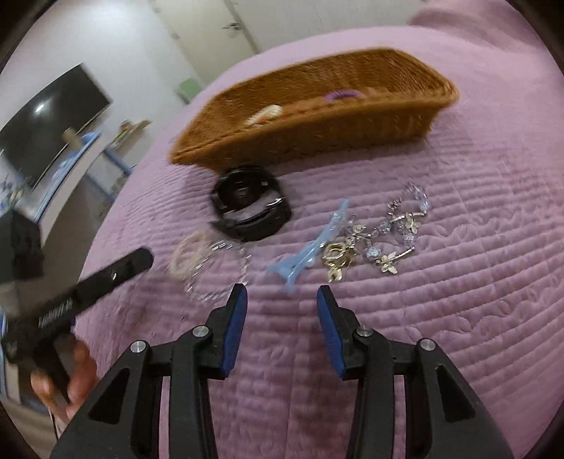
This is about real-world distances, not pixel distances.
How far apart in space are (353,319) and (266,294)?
6.8 centimetres

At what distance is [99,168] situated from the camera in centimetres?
110.1

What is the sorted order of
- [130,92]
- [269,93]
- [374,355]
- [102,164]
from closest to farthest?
[374,355] < [269,93] < [102,164] < [130,92]

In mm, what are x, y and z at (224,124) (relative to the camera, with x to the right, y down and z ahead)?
(-82, -160, 275)

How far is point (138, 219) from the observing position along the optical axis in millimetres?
290

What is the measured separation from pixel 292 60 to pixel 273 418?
758 mm

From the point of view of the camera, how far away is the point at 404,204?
0.14m

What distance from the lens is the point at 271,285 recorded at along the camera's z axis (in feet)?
0.47

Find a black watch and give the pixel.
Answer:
(250,212)

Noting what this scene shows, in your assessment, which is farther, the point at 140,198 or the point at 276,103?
the point at 140,198

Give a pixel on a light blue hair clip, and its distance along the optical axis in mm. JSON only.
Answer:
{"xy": [307, 254], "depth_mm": 141}

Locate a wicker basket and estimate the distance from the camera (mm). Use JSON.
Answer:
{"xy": [317, 131], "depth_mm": 154}

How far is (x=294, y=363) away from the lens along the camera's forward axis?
0.11 meters

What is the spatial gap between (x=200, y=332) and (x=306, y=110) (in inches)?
5.82

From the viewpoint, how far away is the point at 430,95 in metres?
0.10

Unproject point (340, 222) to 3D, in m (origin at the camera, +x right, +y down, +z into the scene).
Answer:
(0.042, -0.009, 0.149)

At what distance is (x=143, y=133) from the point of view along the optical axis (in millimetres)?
1440

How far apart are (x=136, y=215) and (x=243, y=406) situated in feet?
1.07

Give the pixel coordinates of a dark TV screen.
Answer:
(49, 124)

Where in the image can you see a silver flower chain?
(398, 230)

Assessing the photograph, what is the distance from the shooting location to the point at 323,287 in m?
0.11

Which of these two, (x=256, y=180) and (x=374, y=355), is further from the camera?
(x=256, y=180)
